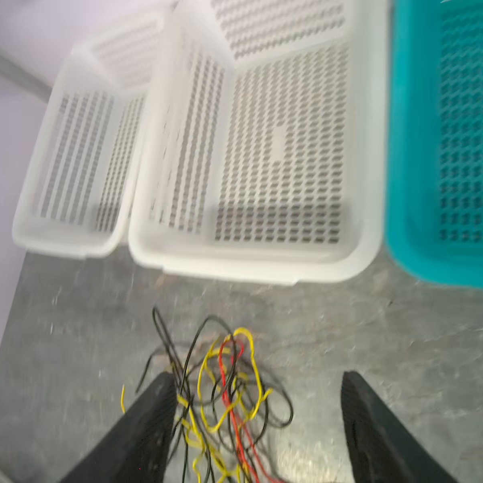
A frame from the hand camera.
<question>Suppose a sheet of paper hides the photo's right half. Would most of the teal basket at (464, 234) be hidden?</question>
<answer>yes</answer>
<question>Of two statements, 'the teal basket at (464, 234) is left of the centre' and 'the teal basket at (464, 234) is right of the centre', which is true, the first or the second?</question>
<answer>the second</answer>
